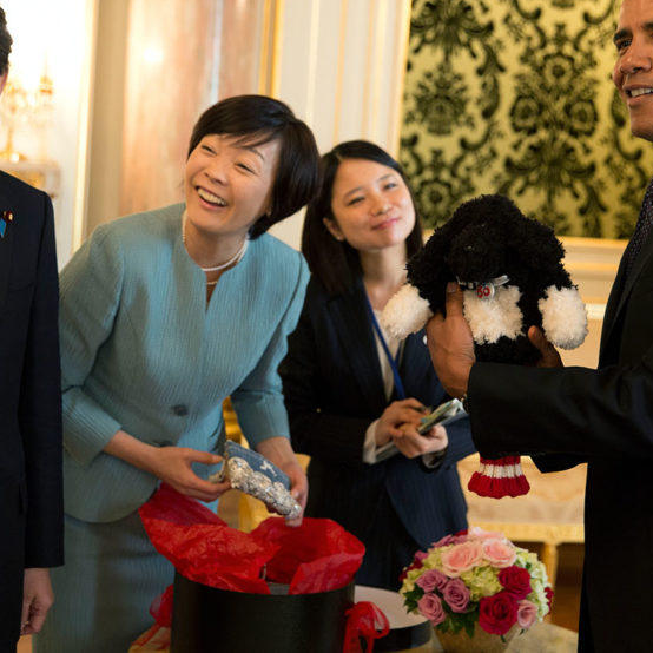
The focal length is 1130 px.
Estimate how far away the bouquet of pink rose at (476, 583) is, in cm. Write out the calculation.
Opposite edges: (400, 588), (551, 588)
Physical size ~ 27.9 cm
Apparent size = 551 - 400 = 151 px
Distance = focal length * physical size / apparent size = 1130 * 27.9 / 151 = 208.8 cm
